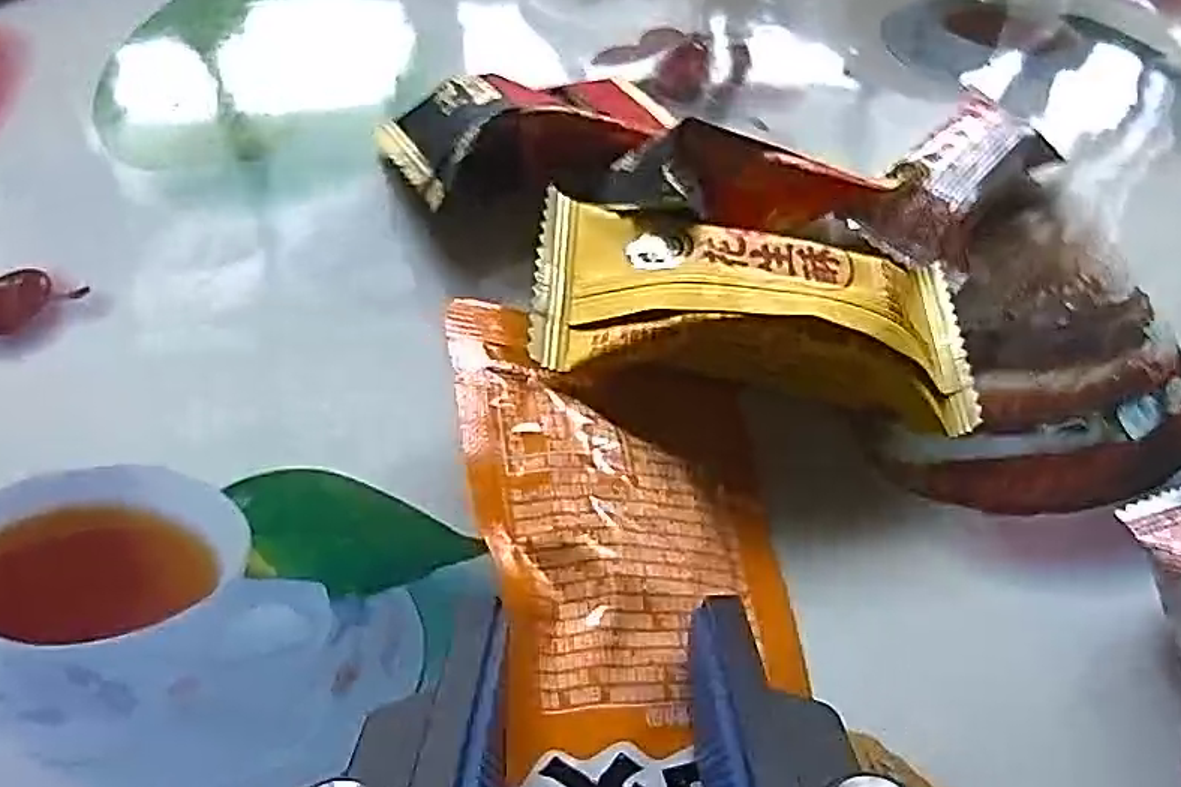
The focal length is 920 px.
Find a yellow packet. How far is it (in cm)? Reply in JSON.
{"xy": [802, 315], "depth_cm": 15.0}
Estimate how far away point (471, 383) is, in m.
0.147
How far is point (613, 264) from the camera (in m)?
0.159
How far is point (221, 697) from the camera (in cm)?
12.7
